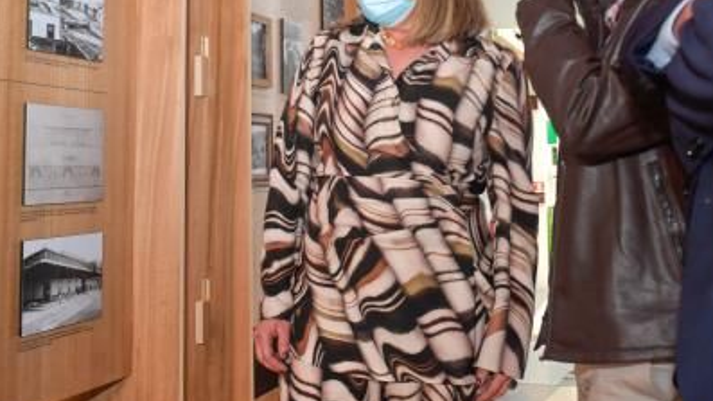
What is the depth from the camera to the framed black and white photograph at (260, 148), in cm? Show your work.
Edge pixels: (262, 113), (262, 183)
Physical span across the view ≈ 21.1 cm
Span in the image = 183 - 113 = 70 px
Focal length ≈ 1070 px
Distance from the camera = focal length · physical span / span in the image = 1070 · 21.1 / 70 = 322.5 cm
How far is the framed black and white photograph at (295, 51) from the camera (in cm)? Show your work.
Edge pixels: (284, 18), (285, 94)
Physical span across the view ≈ 24.5 cm
Span in the image = √((285 - 284)² + (94 - 18)²) = 76 px
Distance from the camera = focal length · physical span / span in the image = 1070 · 24.5 / 76 = 344.9 cm
